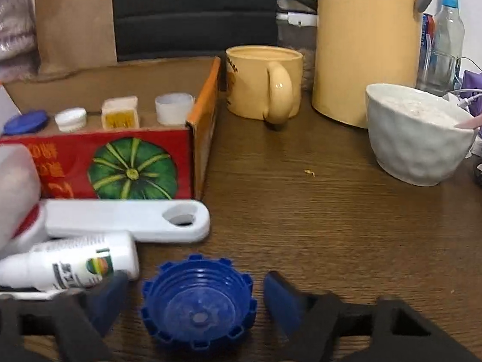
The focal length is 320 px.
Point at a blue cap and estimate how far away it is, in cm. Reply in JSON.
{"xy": [199, 304], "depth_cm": 14.6}
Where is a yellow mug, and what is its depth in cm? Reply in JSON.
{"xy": [263, 76], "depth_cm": 32.7}
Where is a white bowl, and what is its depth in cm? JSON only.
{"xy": [418, 152], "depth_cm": 20.9}
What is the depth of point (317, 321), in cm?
7.5
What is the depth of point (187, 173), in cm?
18.8
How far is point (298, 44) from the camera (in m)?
0.409
